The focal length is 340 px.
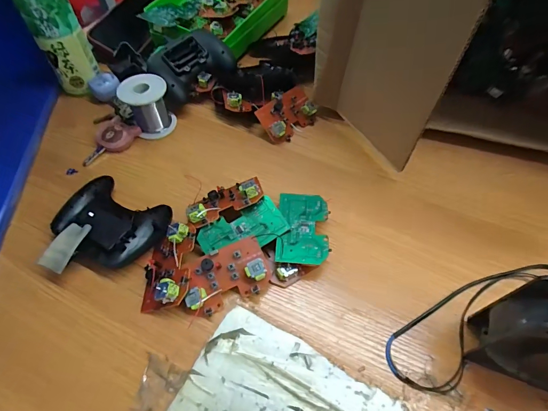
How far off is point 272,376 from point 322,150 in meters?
0.295

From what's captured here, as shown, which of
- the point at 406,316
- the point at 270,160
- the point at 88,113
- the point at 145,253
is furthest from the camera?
the point at 88,113

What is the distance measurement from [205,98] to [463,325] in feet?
1.496

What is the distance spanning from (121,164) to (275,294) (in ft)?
0.894

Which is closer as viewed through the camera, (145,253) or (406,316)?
(406,316)

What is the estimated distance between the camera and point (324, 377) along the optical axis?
0.300m

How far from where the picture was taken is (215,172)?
1.413 feet

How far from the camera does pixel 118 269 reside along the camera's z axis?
0.360 metres

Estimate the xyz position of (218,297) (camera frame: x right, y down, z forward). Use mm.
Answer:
(-55, 92, 335)

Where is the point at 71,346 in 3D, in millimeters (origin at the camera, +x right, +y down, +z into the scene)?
(-187, 130, 310)

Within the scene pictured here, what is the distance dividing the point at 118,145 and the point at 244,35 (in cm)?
28.6

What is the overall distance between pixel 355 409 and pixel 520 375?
0.509 ft

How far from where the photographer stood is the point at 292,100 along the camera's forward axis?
485mm

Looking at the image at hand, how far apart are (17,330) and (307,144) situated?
1.258ft

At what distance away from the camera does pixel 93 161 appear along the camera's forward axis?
1.489ft

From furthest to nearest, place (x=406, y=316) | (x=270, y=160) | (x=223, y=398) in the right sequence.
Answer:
(x=270, y=160) > (x=406, y=316) > (x=223, y=398)

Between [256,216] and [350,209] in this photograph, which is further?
[350,209]

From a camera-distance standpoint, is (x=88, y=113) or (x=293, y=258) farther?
(x=88, y=113)

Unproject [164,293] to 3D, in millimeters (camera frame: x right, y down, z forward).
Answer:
(-105, 84, 320)

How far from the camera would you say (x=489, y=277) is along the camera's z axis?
1.169ft

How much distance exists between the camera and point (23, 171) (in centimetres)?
42.4

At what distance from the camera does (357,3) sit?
0.369 metres

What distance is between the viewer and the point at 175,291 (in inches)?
12.61
